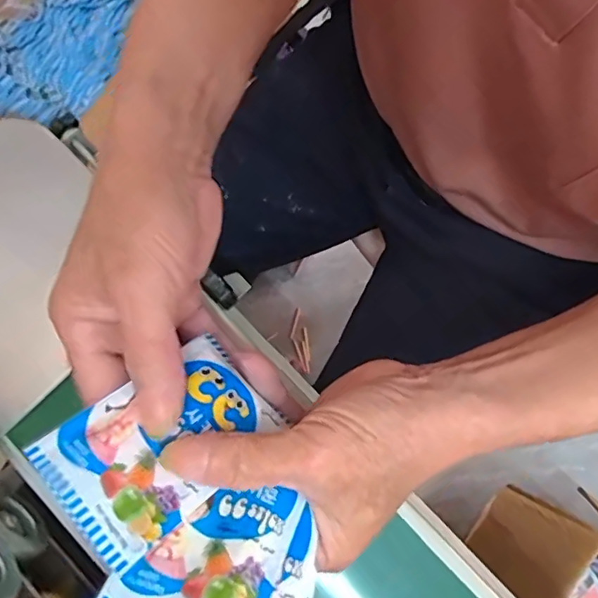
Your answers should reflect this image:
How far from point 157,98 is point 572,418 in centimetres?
24.2

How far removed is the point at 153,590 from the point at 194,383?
0.287 feet

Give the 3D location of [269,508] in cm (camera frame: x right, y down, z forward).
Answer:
(-1.3, 9.0, 23.1)

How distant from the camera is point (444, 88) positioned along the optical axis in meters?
0.306

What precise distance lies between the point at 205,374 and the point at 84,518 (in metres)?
0.080

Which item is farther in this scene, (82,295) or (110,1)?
(110,1)

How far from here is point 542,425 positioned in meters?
0.248

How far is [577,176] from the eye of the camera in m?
0.258

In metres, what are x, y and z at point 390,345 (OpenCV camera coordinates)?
(0.085, 0.044, 0.505)

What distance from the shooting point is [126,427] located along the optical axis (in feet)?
0.771

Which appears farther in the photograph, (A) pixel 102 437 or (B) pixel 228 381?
(B) pixel 228 381

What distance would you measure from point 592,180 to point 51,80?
73.1 centimetres

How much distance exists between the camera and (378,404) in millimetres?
234

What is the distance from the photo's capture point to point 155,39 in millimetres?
255

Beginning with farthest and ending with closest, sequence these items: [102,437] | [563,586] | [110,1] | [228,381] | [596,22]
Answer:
1. [110,1]
2. [563,586]
3. [228,381]
4. [102,437]
5. [596,22]

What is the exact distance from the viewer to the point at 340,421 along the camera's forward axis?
230 millimetres

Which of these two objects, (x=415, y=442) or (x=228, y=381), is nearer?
(x=415, y=442)

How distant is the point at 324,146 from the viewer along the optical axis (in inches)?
19.61

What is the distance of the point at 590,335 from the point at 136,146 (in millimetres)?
238

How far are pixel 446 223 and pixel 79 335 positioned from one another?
0.296 m

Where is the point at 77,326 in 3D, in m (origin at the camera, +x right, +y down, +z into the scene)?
(-0.102, 0.012, 0.246)

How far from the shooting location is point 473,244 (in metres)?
0.431

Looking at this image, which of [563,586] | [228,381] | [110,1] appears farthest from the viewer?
[110,1]
